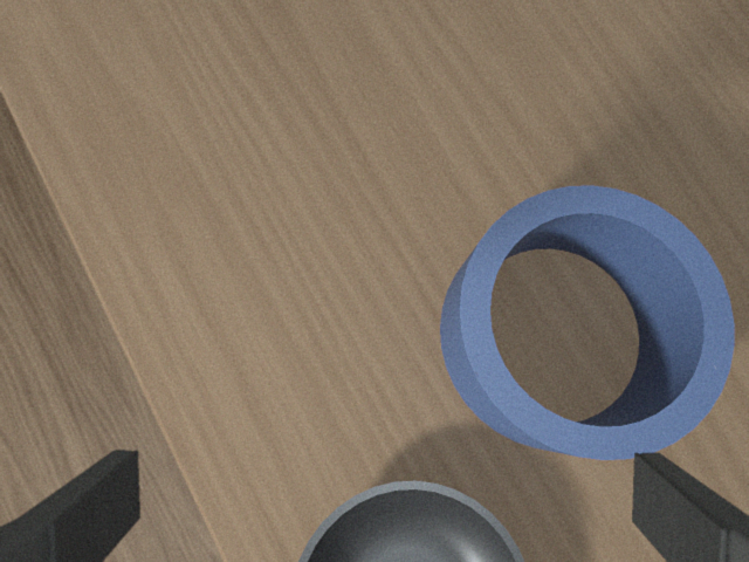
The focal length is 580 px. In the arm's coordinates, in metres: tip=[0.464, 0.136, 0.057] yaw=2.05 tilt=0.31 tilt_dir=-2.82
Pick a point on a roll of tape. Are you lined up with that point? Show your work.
Roll of tape: pixel (657, 296)
Spot straight below the gripper: (370, 450)
Gap right in the image: about 0.114 m
Gap up in the image: about 0.061 m
Image right, in the arm's axes = (cos(yaw), sin(yaw)) = (cos(2.05), sin(2.05)) = (-0.461, 0.887)
Image up, in the arm's axes = (-sin(yaw), cos(yaw)) = (-0.887, -0.461)
Move = gap right * image right + gap up * image up = 0.114 * (-0.461, 0.887) + 0.061 * (-0.887, -0.461) = (-0.107, 0.073) m
Goal = tip + move = (0.464, 0.136) + (-0.107, 0.073) = (0.357, 0.209) m
Distance to move = sqrt((-0.107)^2 + 0.073^2) = 0.130 m
Lined up (within 0.02 m)? 0.130 >= 0.02, so no
